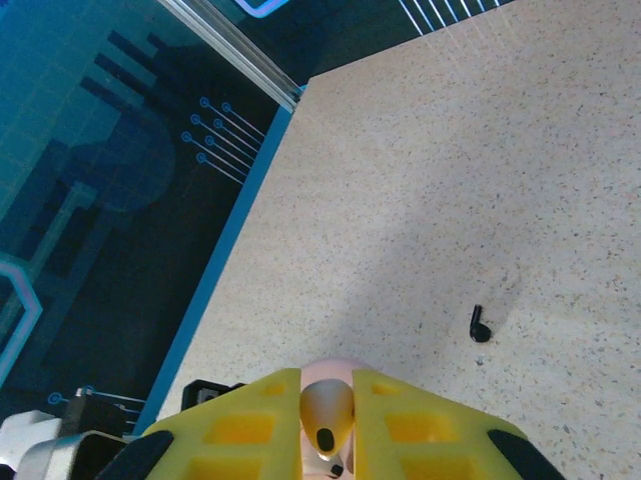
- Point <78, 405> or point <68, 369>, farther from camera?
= point <68, 369>
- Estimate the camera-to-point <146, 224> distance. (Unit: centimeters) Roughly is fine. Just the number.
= 66
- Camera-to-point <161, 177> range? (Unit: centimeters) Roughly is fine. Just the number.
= 67
